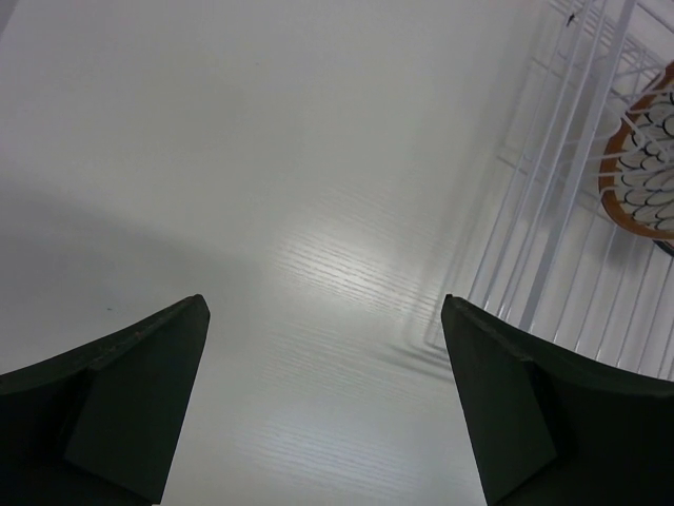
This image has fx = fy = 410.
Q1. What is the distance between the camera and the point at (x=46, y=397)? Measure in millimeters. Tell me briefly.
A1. About 68 millimeters.

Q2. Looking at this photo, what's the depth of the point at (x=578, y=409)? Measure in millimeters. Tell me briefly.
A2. 65 millimeters from the camera.

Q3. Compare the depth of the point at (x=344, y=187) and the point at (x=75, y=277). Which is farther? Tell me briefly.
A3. The point at (x=344, y=187) is farther.

